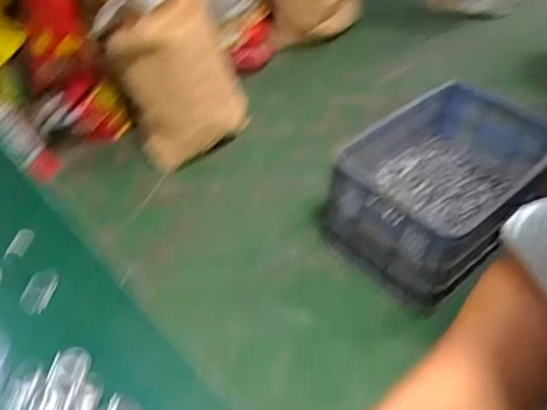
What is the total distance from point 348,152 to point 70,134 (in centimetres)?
96.6

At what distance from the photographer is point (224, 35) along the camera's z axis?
187.4cm

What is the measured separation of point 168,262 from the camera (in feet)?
4.37

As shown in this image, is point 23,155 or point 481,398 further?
point 23,155

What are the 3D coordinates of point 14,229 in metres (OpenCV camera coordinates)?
(-0.212, 0.020, 0.434)

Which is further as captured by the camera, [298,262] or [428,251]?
[298,262]

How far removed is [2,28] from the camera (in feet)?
5.01

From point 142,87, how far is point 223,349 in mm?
768

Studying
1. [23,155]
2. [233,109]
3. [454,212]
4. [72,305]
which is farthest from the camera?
[233,109]

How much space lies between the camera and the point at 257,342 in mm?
1262

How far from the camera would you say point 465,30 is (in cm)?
239.1

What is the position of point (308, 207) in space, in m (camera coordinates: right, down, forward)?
(0.094, 0.006, 1.458)

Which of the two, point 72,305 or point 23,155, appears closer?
point 72,305

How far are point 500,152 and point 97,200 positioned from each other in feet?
3.78

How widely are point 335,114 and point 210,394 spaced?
1657 millimetres

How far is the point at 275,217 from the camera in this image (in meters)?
1.44

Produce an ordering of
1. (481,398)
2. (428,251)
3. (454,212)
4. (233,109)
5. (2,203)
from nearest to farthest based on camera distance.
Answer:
(481,398), (2,203), (428,251), (454,212), (233,109)

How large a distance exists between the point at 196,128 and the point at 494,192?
858mm

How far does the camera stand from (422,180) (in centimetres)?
137.9

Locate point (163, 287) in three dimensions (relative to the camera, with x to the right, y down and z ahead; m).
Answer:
(-0.264, 0.198, 1.292)

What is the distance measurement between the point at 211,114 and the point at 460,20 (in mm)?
1381

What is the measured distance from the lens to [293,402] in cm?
121.4

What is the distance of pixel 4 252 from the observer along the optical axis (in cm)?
42.0
